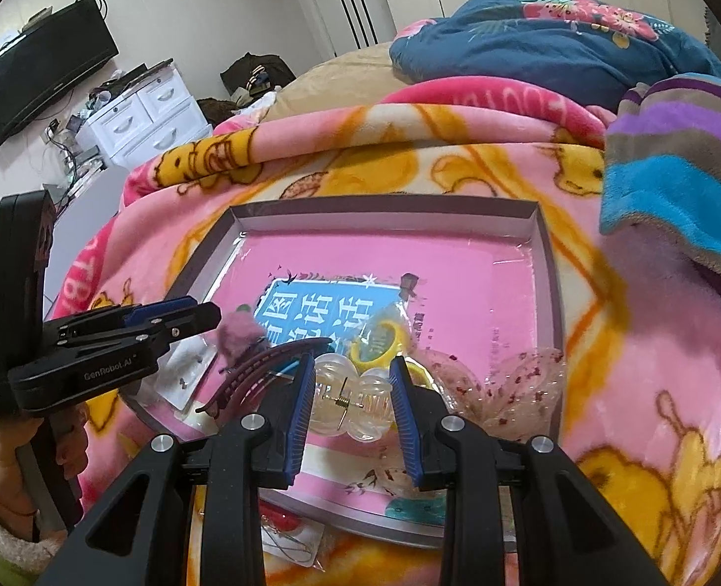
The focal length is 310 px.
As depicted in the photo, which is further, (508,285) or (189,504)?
(508,285)

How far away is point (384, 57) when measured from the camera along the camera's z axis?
859mm

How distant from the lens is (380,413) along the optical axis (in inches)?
5.07

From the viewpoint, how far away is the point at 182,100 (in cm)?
108.4

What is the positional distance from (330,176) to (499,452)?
13.76 inches

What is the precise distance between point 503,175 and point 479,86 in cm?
14.7

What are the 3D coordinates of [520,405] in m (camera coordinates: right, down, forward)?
(0.078, 0.054, 0.126)

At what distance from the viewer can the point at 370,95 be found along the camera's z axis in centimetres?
57.9

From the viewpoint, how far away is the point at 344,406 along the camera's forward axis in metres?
0.13

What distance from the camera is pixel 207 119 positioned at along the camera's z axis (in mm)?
1275

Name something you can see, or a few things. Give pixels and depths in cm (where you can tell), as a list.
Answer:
- pom-pom (240, 335): 20.4 cm
- glittery clear bow (518, 380)
- striped blanket (676, 186)

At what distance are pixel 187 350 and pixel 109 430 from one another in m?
0.14

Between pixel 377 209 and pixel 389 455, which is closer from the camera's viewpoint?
pixel 389 455

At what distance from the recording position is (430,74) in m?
0.43

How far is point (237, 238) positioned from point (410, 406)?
291mm

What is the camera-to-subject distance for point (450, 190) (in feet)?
0.93

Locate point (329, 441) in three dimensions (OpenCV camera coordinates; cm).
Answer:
(-1.9, 9.2, 17.2)

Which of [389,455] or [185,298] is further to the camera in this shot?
[185,298]
